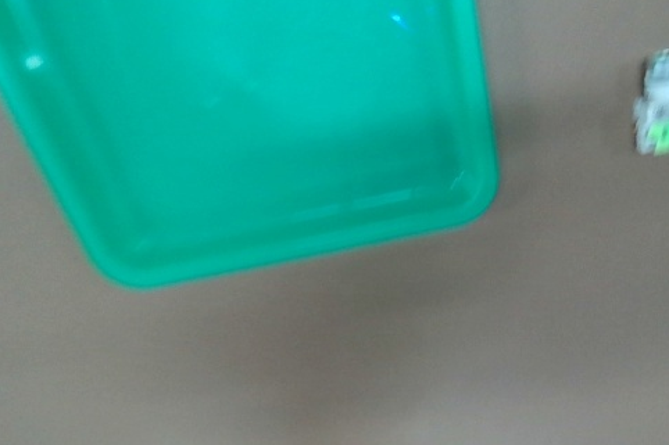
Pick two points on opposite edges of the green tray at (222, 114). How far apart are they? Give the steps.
Real size ≈ 33.0 cm
Edge pixels: (17, 122), (490, 122)
Size in the image = 490 - 17 = 473 px
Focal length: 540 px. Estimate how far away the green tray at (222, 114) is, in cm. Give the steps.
Distance = focal length * real size / size in the image = 540 * 33.0 / 473 = 37.7 cm
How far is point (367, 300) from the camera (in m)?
0.483
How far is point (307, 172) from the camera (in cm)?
42.2
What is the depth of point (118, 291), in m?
0.479
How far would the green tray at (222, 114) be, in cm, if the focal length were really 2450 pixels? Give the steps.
Distance = focal length * real size / size in the image = 2450 * 33.0 / 473 = 170.9 cm
